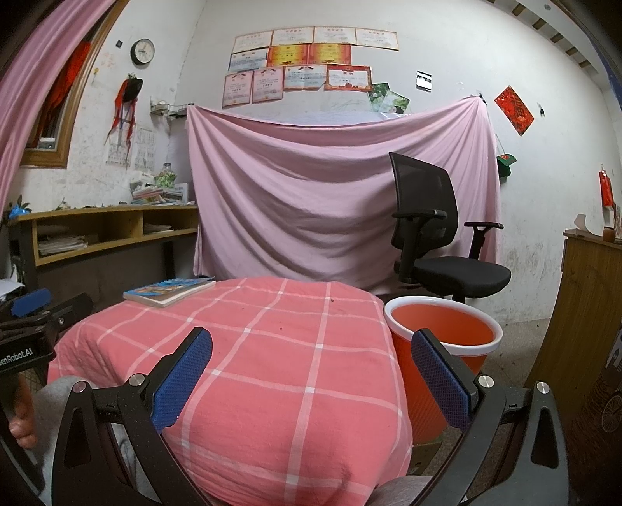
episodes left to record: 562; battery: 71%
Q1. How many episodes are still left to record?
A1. There are 562 episodes left to record.

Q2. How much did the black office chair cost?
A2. The photo can't tell me what the chair cost.

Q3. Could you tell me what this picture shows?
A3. It shows a room with a pink checked cloth in front of two gripper fingers, an orange bin, a black office chair, a pink curtain and certificates on the wall.

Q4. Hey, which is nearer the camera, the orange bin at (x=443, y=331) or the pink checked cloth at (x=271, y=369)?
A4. the pink checked cloth

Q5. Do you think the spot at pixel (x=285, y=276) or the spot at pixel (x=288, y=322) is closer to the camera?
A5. the spot at pixel (x=288, y=322)

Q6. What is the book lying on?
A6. A pink checked cloth

